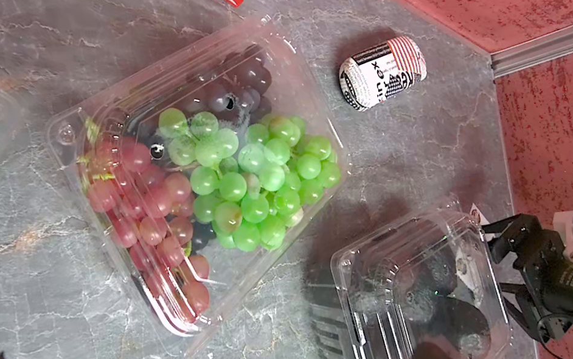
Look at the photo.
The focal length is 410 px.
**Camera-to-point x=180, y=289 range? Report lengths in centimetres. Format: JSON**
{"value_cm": 24.3}

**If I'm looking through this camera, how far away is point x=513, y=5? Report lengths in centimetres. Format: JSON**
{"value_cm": 70.1}

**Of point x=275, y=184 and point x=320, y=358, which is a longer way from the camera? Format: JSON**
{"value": "point x=320, y=358"}

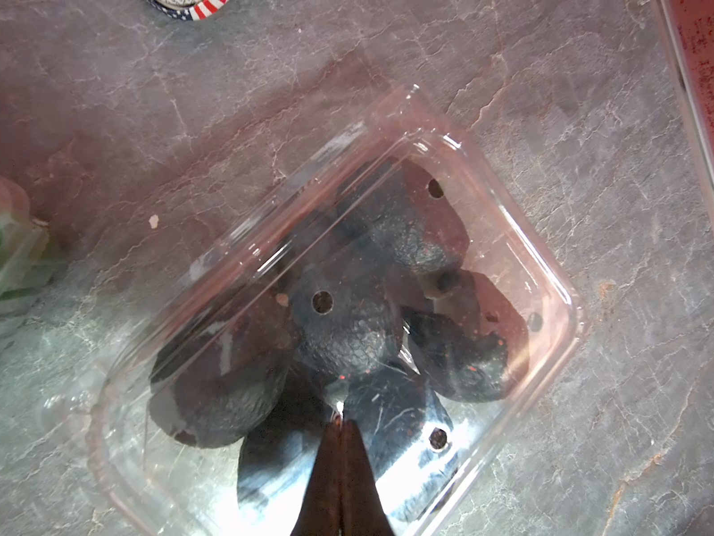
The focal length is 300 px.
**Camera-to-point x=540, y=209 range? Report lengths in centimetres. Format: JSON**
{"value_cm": 24.9}

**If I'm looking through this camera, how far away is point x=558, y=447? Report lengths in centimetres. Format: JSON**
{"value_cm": 25.1}

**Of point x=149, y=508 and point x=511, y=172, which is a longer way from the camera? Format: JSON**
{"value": "point x=511, y=172"}

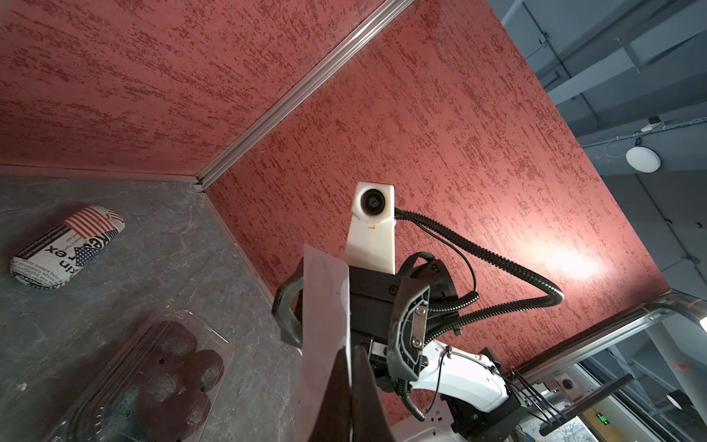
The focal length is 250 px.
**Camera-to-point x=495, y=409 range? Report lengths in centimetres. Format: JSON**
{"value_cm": 36.9}

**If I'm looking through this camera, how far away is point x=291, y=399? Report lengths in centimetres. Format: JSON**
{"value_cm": 60.1}

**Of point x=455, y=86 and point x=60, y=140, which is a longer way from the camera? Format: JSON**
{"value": "point x=455, y=86"}

